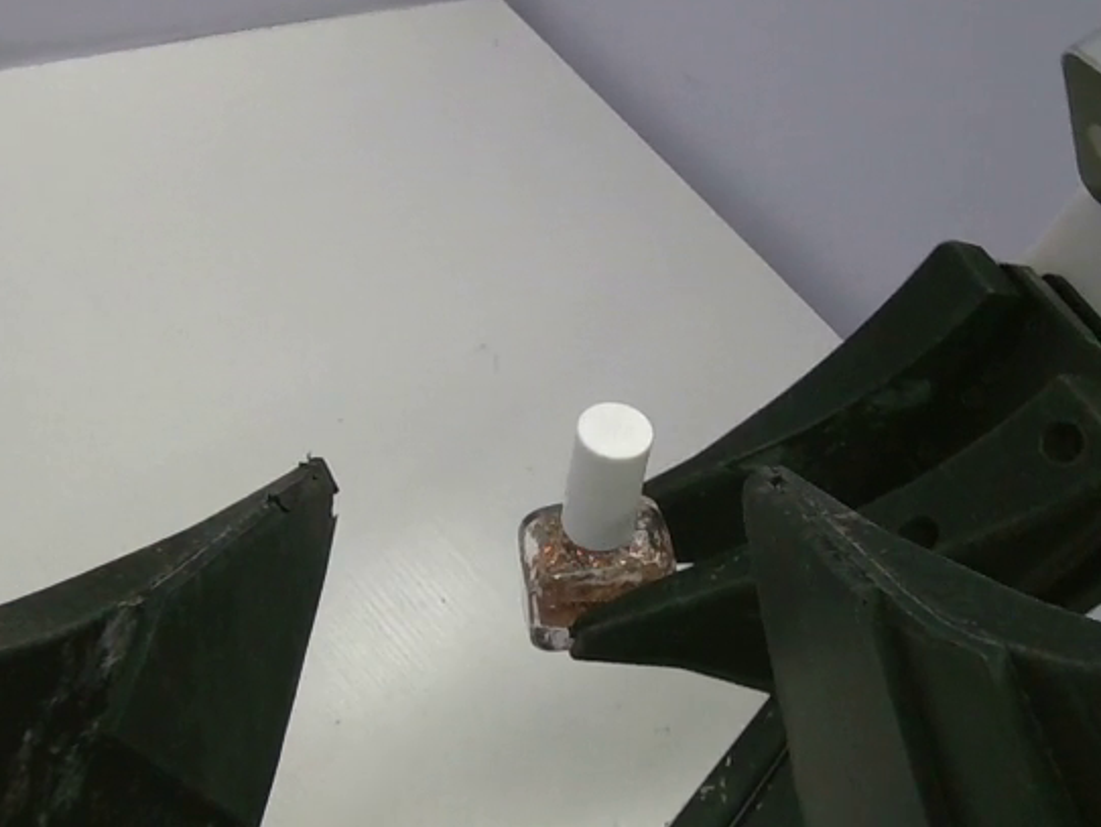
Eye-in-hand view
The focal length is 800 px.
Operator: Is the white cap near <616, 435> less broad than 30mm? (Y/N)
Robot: Y
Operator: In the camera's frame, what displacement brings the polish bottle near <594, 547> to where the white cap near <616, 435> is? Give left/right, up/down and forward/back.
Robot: 4mm right, 26mm up, 20mm back
